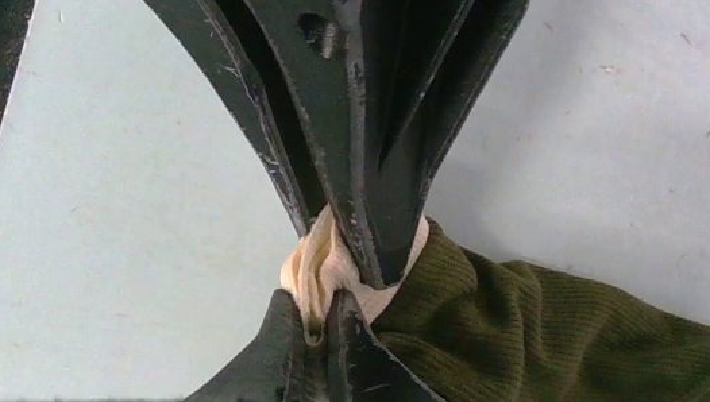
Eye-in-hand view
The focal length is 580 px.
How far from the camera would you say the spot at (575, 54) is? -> Close to 8.6 inches.
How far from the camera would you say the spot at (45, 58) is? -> Close to 6.3 inches.
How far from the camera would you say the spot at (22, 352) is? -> Close to 6.2 inches.
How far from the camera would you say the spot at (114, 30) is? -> Close to 6.6 inches.
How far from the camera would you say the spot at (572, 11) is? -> Close to 8.6 inches.
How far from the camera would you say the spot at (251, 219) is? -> Close to 7.1 inches.
